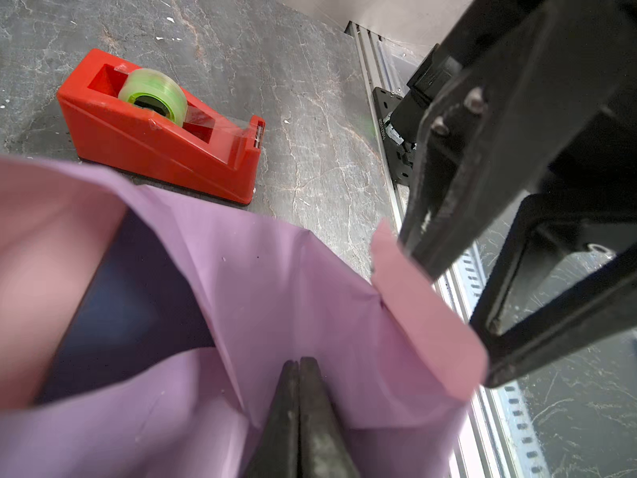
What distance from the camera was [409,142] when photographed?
43.0 centimetres

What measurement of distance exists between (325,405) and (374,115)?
0.467m

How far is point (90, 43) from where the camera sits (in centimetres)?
27.2

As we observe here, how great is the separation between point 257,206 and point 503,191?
239 mm

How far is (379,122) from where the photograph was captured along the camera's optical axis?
0.451 meters

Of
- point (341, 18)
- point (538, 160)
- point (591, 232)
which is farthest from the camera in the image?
point (341, 18)

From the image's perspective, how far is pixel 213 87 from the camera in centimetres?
32.5

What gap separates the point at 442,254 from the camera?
0.240 feet

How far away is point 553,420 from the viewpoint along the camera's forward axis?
33.0 cm

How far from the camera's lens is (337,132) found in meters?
0.395

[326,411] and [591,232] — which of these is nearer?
[326,411]

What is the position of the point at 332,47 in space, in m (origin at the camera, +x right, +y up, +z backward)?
(0.026, 0.345, -0.505)

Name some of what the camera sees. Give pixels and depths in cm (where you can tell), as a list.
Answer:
- paper (270,269)
- red tape dispenser (159,144): 20.6 cm

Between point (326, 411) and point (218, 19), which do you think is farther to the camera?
point (218, 19)

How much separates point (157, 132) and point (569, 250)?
0.254 metres

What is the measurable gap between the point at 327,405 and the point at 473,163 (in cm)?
6.9

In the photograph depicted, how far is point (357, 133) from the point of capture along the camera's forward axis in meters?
0.416

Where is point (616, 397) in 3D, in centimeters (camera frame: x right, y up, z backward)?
(39.9, -19.9, -39.8)
